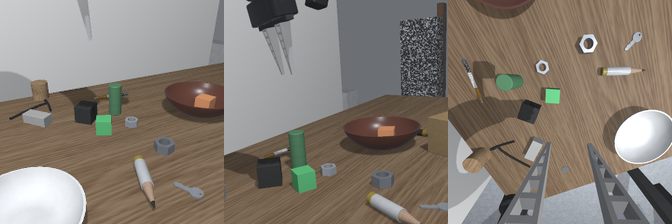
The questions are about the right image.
The distance between the camera and the block at (x=534, y=149) comes out to 11.7 inches.
Along the camera's viewing axis, the cylinder at (x=508, y=82) is 7.8 inches out.
Of the pair the spot at pixel (x=588, y=160) and the cube at (x=552, y=95), the one farther out is the spot at pixel (x=588, y=160).
From the viewpoint of this photo, the marker at (x=618, y=70) is 9.8 inches away.
The distance between the camera and the spot at pixel (x=652, y=70) comes out to 10.5 inches.
Depth-wise, of the spot at pixel (x=577, y=218) and the key at (x=634, y=40), the nearer is the key at (x=634, y=40).
Measured from the camera, the nut at (x=539, y=65) is 9.7 inches away.
